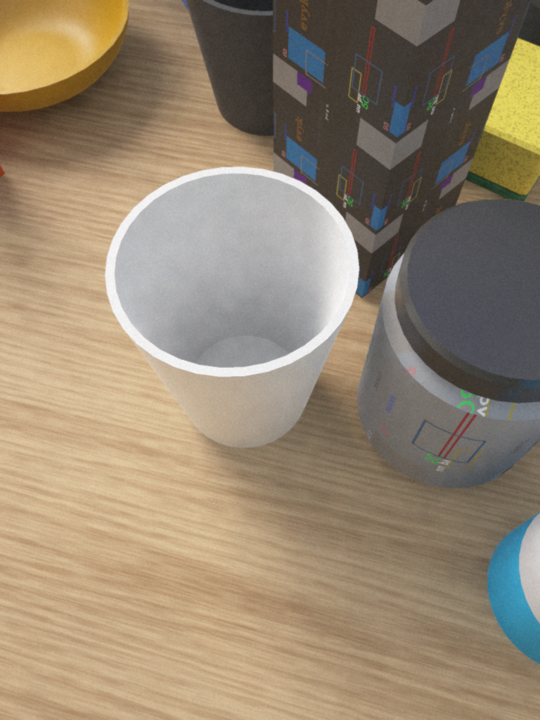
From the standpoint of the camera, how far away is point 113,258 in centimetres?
22.0

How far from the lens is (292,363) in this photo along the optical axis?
0.202 metres

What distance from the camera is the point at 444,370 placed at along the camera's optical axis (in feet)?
0.675

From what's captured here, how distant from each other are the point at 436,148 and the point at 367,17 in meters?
0.072

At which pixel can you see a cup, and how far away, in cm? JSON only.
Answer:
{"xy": [234, 295], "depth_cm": 29.4}

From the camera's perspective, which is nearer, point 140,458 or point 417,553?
point 417,553

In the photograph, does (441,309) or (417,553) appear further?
(417,553)

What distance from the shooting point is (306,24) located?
23.4 cm

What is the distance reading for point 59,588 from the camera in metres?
0.270

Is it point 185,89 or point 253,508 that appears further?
point 185,89

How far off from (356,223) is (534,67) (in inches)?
6.12

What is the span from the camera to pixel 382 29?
20.8cm

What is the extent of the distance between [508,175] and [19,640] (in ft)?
1.060

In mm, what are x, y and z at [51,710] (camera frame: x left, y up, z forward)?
(84, -135, 250)

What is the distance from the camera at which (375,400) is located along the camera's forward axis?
262mm

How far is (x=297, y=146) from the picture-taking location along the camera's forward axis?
11.40 inches

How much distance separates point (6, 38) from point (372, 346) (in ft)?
1.104

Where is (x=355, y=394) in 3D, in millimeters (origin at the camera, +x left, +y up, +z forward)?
(-41, -16, 309)
